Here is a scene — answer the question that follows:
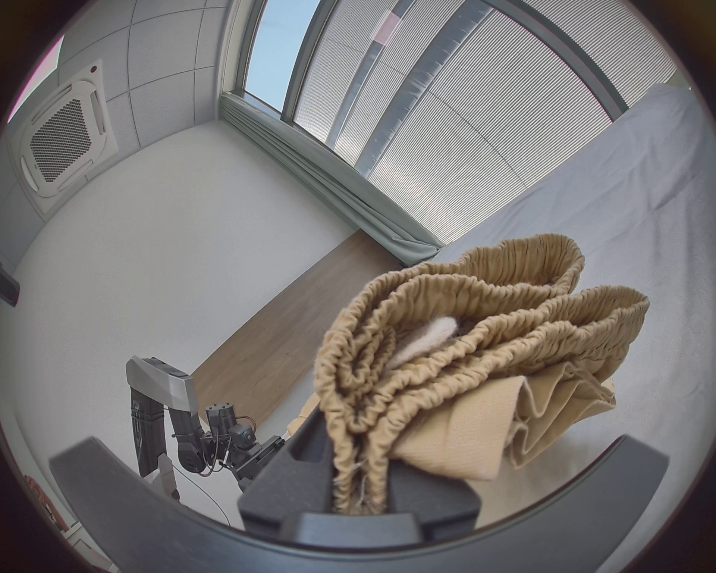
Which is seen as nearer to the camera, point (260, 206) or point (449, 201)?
point (449, 201)

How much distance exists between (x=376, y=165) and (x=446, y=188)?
47.1 centimetres

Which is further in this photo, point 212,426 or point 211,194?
point 211,194

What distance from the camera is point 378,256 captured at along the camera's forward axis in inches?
54.15

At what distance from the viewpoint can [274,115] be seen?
1.249 meters

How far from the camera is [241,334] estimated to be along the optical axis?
0.845m

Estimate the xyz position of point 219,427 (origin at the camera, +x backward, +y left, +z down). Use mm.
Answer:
(-251, 246, 251)

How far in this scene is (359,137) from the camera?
108.6 centimetres

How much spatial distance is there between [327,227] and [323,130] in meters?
0.760

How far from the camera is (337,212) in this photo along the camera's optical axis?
1.408 meters

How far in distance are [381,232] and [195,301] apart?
1.170 m

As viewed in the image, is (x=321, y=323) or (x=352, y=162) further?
(x=352, y=162)

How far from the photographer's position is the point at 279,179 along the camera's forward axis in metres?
1.365

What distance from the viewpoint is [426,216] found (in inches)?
45.56

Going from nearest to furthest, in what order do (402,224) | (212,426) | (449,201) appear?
(212,426), (449,201), (402,224)

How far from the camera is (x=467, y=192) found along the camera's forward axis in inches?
36.98

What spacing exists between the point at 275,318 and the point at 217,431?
72.1 cm

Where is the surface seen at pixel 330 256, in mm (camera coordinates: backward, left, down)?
(-1224, 170, -197)

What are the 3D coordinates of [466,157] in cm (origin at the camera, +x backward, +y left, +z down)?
(-82.7, -58.6, -69.4)

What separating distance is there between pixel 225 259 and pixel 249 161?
0.976 metres

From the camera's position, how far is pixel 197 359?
71.8 centimetres

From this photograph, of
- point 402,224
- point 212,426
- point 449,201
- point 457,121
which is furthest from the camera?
point 402,224

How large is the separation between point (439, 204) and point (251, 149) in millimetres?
1665
